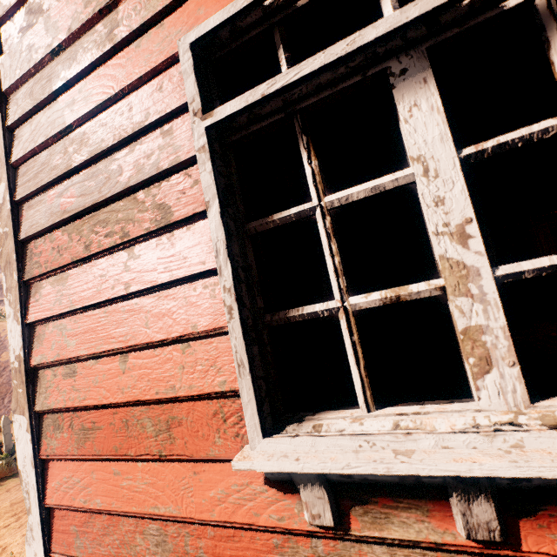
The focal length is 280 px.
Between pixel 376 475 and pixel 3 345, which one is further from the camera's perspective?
pixel 3 345

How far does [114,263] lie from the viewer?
3.91 feet

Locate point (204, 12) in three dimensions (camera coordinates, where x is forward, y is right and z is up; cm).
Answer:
(104, -28, 99)

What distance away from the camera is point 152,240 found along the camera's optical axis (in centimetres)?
112

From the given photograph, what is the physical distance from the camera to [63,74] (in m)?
1.35

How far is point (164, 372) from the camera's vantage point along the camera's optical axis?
1.06 metres

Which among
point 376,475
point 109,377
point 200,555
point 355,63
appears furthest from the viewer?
point 109,377

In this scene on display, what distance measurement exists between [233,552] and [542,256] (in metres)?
8.97

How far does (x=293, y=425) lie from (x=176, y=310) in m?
0.58

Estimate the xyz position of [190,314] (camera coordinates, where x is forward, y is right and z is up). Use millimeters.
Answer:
(1024, -325, -133)

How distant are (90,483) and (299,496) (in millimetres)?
964

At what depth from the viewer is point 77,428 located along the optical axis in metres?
1.24

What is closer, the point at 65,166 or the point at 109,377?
the point at 109,377

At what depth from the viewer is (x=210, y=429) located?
0.98 m

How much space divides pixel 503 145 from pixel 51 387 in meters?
1.96

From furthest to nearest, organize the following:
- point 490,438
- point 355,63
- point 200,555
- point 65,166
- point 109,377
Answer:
1. point 65,166
2. point 109,377
3. point 200,555
4. point 355,63
5. point 490,438

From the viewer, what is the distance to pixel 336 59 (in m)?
0.81

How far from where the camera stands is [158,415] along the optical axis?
108cm

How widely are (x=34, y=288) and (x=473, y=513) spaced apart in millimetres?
1916

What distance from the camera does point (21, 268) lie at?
1.42 metres

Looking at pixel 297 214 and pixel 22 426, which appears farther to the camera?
pixel 22 426

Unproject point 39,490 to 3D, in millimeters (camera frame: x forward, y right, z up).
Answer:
(1300, -1115, -989)

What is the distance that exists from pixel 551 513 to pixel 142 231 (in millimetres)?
1454
